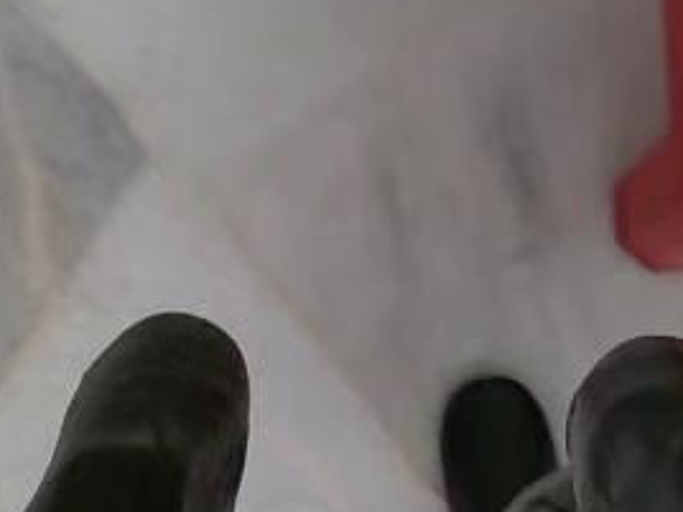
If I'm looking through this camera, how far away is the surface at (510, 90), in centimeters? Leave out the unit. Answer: 64.9
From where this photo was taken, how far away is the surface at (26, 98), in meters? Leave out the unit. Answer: 0.664
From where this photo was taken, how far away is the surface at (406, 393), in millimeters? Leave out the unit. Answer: 643
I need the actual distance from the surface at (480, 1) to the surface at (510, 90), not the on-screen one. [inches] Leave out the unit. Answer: 2.3
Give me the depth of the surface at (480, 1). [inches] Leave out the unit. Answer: 25.7
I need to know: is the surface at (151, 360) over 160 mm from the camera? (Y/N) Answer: N
